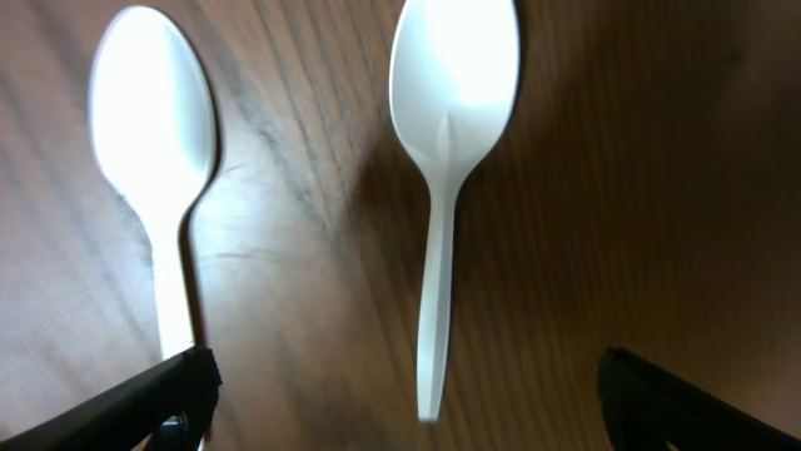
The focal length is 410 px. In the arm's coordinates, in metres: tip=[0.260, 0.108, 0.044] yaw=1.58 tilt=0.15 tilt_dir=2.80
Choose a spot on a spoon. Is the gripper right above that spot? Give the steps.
Spoon: at (454, 62)
Where the gripper would land: (392, 270)
Offset right in the image ≈ 0.018 m
Offset up in the image ≈ 0.070 m
Image right, in the arm's axes = (cos(yaw), sin(yaw)) = (cos(1.58), sin(1.58)) = (-0.009, 1.000)
Image up, in the arm's axes = (-sin(yaw), cos(yaw)) = (-1.000, -0.009)
Move = offset right × image right + offset up × image up = 0.018 × (-0.009, 1.000) + 0.070 × (-1.000, -0.009) = (-0.070, 0.017) m
Goal = tip + move = (0.260, 0.108) + (-0.070, 0.017) = (0.190, 0.125) m
Length of the move = √((-0.070)² + 0.017²) = 0.072 m
Lined up (within 0.02 m)? 0.072 ≥ 0.02, so no
